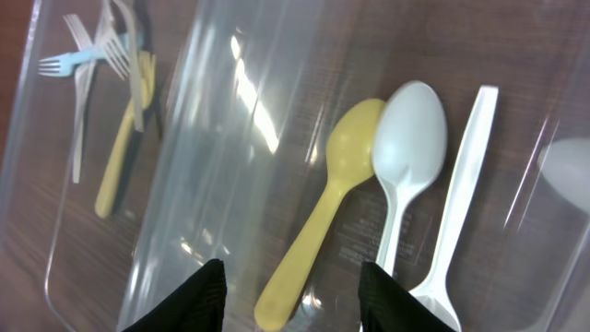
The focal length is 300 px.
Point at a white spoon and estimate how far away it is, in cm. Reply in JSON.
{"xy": [410, 138], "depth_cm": 15.8}
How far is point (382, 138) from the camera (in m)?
0.17
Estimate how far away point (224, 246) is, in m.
0.22
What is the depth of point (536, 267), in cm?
14.1
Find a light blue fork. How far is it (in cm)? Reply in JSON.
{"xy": [56, 65], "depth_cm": 33.1}
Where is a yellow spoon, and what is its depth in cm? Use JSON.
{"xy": [348, 148], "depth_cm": 17.7}
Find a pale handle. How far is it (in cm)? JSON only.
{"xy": [277, 301], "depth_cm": 19.1}
